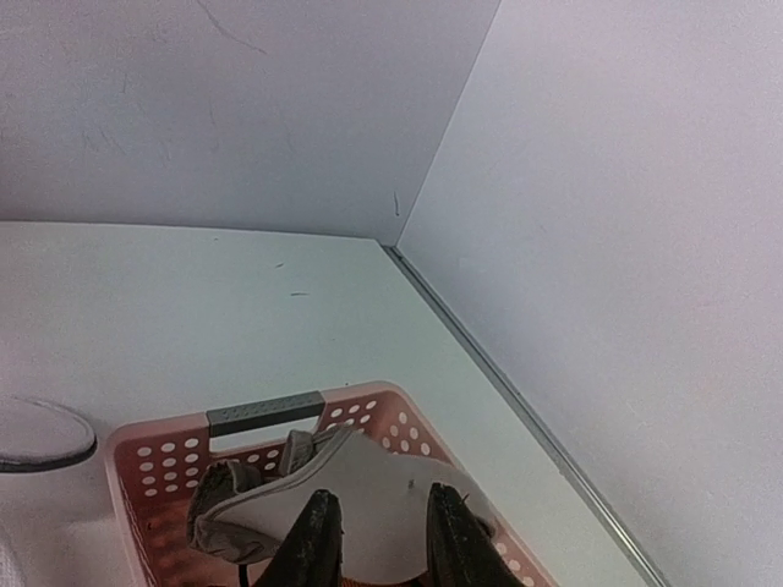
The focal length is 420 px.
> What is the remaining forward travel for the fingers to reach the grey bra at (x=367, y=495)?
about 7.8 centimetres
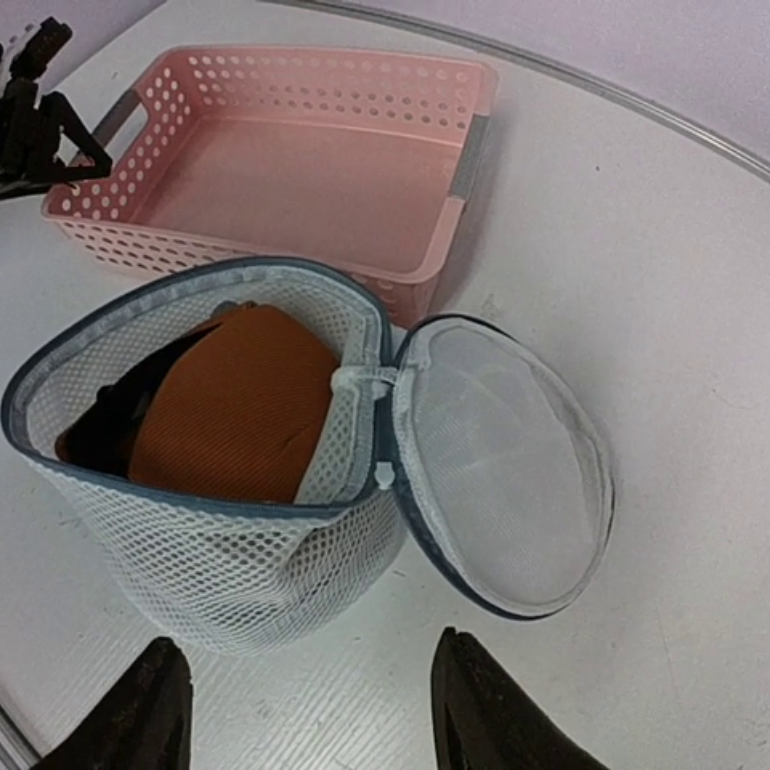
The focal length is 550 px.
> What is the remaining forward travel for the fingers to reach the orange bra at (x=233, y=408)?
about 14.0 centimetres
